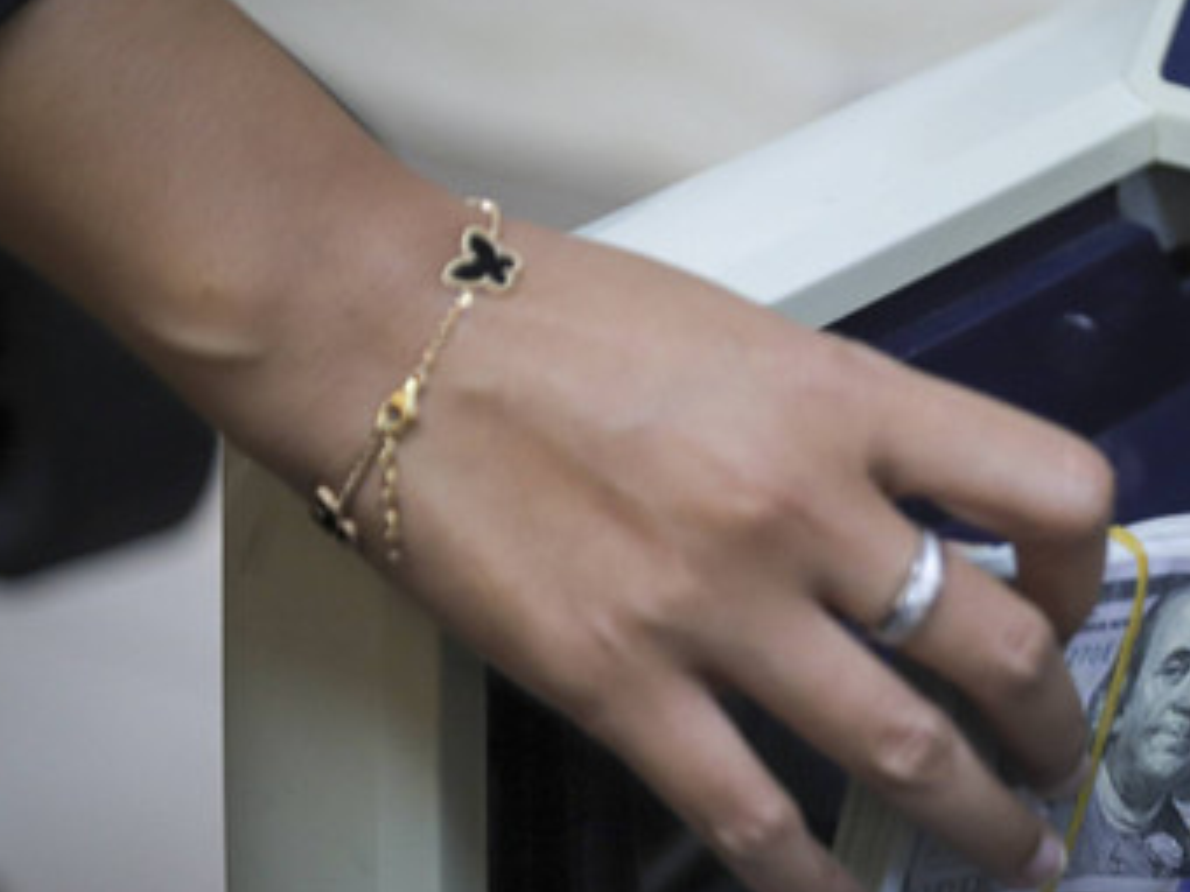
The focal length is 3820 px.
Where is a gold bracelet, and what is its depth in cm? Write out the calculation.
Location: (407, 400)
Edge pixels: (341, 540), (498, 208)
Apparent size = sqrt((498 - 341)**2 + (540 - 208)**2) = 367 px
Real size ~ 5.9 cm
Distance = focal length * real size / apparent size = 3820 * 5.9 / 367 = 61.4 cm
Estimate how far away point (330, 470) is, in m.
0.611
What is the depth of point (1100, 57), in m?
0.802
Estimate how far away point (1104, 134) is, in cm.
76.4
